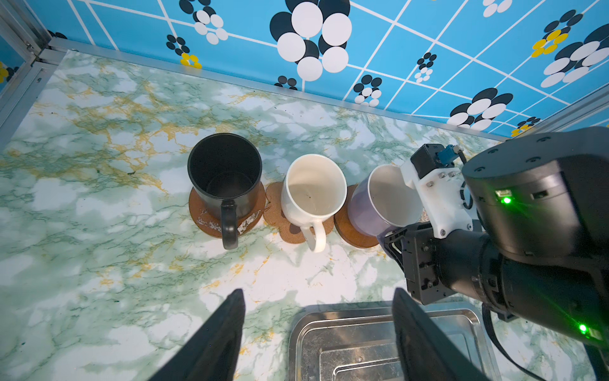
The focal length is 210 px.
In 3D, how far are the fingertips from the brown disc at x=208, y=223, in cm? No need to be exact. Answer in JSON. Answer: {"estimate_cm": 26}
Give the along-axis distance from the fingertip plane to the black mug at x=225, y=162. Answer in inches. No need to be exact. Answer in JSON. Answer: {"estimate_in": 9}
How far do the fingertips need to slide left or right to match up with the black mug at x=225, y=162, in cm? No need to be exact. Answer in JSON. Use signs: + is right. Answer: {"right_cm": -13}
